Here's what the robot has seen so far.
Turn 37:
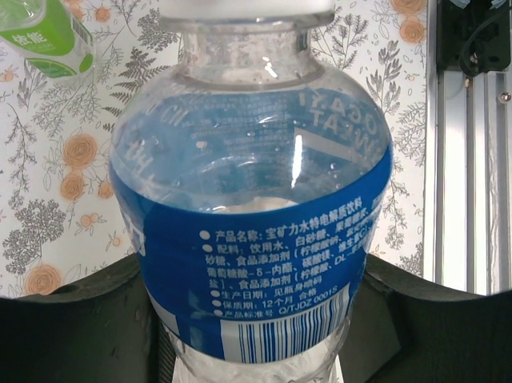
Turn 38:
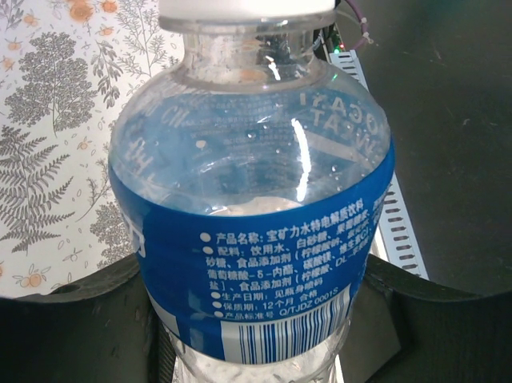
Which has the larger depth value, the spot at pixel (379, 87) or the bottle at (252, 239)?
the spot at pixel (379, 87)
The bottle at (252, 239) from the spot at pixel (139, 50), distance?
45 centimeters
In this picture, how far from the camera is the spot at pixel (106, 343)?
7 centimeters
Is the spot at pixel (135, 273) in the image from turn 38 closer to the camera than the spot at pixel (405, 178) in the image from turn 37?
yep
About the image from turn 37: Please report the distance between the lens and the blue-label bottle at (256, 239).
5 centimeters
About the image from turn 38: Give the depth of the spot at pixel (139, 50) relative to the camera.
42 centimeters
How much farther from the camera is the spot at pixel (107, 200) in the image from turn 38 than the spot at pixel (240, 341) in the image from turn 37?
29 centimeters
